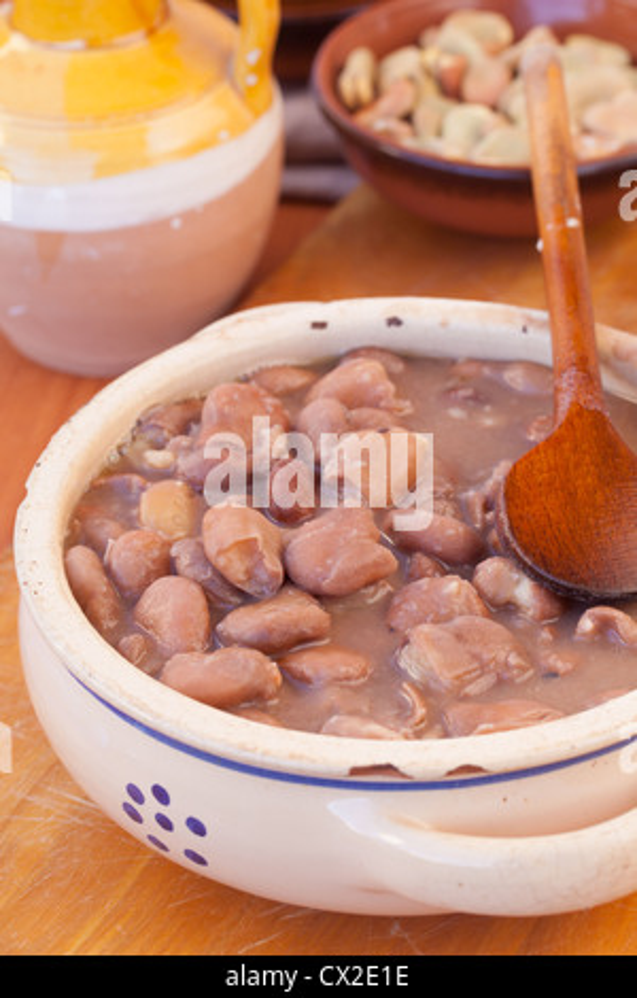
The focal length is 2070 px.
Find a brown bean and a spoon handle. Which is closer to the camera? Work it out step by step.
Brown bean: pixel (463, 657), depth ~ 43.7 cm
Spoon handle: pixel (561, 236), depth ~ 52.0 cm
Depths: 43.7 < 52.0
Closer: brown bean
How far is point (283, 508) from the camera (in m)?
0.479
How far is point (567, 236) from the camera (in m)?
0.520
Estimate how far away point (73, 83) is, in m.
0.579
